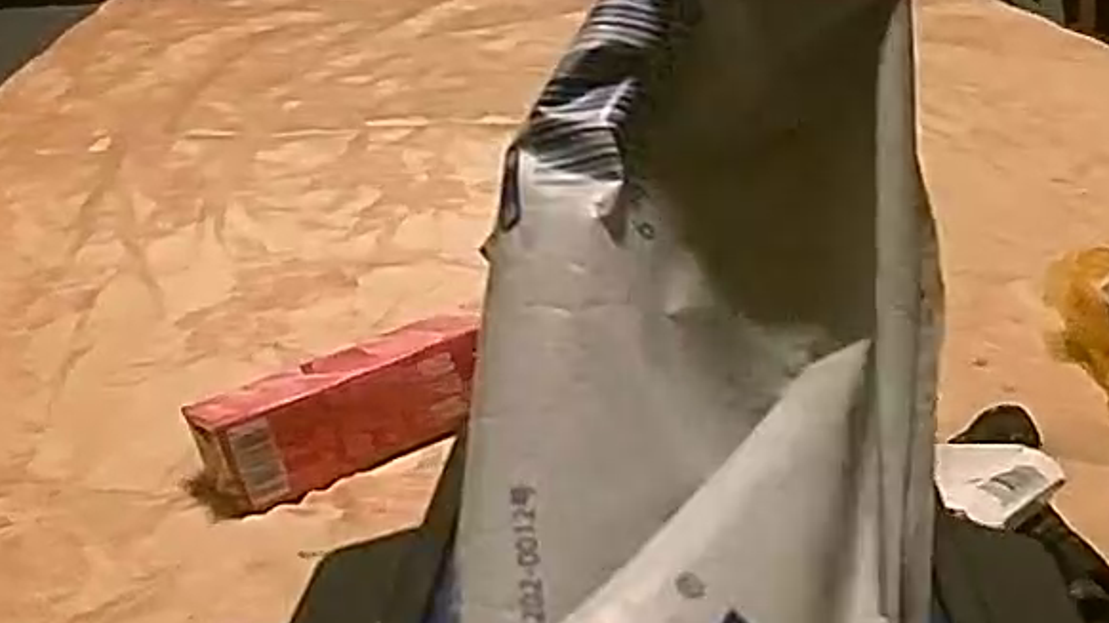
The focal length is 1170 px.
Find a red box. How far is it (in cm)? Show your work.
Pixel: (313, 423)
Endpoints: (327, 355), (368, 468)
Size in pixels = sqrt((368 - 327)**2 + (468 - 355)**2) = 120 px
Real size ~ 4.8 cm
Distance from the camera = focal length * real size / size in pixels = 1170 * 4.8 / 120 = 46.8 cm
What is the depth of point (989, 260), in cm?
63.4
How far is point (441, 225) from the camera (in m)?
0.70
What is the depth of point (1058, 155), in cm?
79.9
